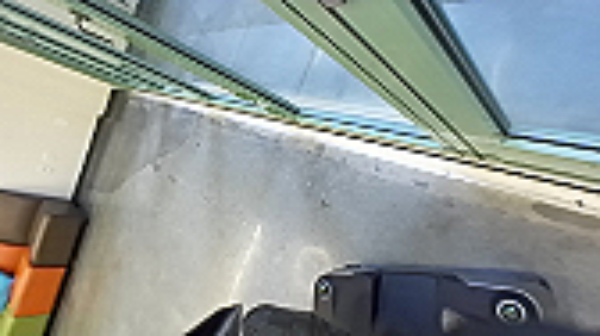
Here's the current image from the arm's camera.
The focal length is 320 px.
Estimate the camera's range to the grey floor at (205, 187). 83.3 inches.
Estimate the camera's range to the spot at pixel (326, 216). 56.5 inches.
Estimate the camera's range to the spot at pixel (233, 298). 66.3 inches.
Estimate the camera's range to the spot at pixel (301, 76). 68.2 inches.
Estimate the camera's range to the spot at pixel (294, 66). 70.3 inches.
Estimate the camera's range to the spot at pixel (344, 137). 57.5 inches.
